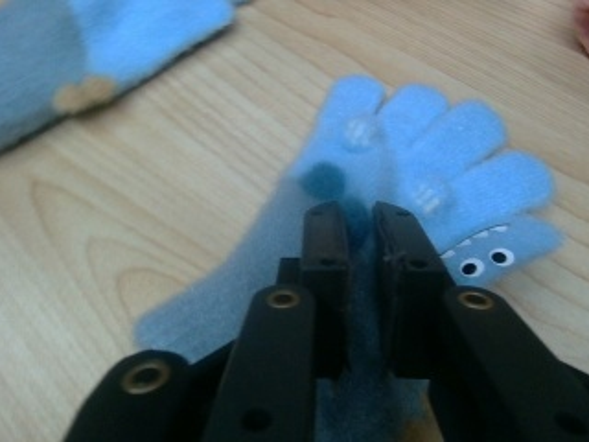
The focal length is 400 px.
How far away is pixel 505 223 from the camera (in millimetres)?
95

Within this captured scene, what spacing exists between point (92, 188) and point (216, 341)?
0.239 ft

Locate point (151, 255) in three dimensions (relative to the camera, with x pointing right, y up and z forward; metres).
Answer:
(-0.041, -0.010, 0.118)

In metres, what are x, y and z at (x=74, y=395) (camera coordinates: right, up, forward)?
(-0.053, -0.042, 0.100)

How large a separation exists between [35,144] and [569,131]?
18.5 cm

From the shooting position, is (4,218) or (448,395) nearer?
(448,395)

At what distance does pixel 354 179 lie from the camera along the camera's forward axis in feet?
0.346

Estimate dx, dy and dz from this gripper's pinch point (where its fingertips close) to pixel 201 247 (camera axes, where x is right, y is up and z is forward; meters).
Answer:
(-0.042, -0.001, 0.007)

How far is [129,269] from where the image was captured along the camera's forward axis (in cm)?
11.6

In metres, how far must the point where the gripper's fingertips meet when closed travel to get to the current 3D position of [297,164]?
0.028

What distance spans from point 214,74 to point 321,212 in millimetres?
88

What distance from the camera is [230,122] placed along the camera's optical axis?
0.142 m

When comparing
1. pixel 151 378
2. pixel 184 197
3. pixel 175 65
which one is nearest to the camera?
pixel 151 378

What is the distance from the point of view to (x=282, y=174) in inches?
5.00

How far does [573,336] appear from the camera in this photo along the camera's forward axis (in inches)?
4.02

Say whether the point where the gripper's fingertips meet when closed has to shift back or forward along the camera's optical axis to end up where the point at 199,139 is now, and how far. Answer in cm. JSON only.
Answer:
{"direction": "forward", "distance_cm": 2.7}

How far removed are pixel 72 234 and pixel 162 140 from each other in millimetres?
41

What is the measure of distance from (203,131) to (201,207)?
0.031 m

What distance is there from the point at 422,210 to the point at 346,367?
1.71 inches

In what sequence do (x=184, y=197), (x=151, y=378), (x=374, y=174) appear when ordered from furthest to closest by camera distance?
(x=184, y=197), (x=374, y=174), (x=151, y=378)

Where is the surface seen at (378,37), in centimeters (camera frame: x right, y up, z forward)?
(3.5, 7.6, 16.3)

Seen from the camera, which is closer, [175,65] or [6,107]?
[6,107]

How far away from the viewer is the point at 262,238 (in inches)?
4.10

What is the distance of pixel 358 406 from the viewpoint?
3.00 inches

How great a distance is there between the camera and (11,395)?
10.1 centimetres

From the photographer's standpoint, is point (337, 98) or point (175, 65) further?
point (175, 65)

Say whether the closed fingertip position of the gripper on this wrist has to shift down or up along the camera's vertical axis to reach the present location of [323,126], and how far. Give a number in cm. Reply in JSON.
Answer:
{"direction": "up", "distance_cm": 3.6}
